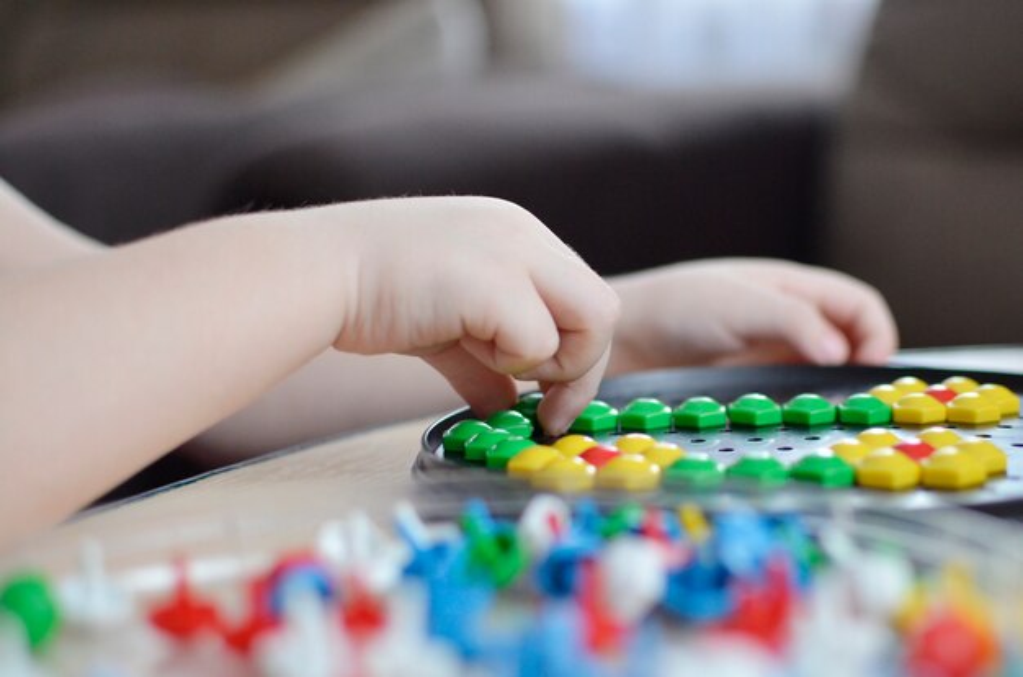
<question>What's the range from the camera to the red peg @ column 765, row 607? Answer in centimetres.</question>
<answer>roughly 52cm</answer>
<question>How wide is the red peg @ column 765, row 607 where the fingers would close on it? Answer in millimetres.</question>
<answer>roughly 13mm</answer>
